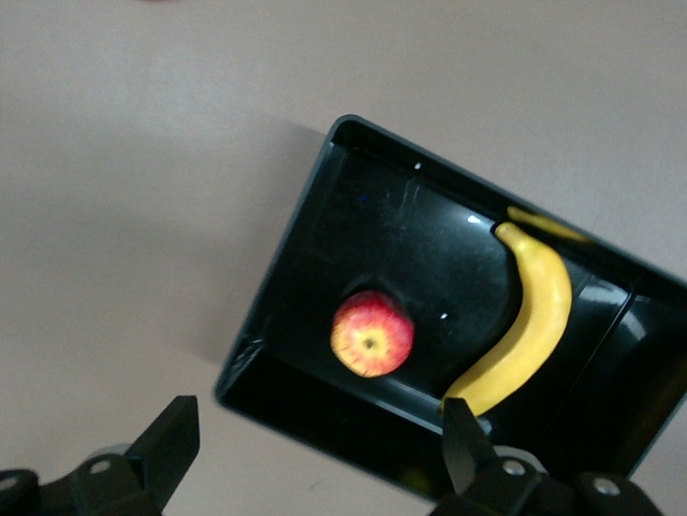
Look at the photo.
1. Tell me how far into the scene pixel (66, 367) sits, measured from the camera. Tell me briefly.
434 millimetres from the camera.
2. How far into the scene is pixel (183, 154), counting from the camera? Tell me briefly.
Somewhere near 389 millimetres.
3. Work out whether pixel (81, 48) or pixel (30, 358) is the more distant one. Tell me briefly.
pixel (30, 358)
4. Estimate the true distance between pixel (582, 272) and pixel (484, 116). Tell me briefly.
171 millimetres or so.
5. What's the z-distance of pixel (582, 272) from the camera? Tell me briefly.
That's 388 millimetres.
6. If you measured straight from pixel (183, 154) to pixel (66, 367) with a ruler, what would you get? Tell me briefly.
It comes to 258 millimetres.
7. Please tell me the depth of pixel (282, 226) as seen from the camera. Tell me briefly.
The depth is 397 millimetres.
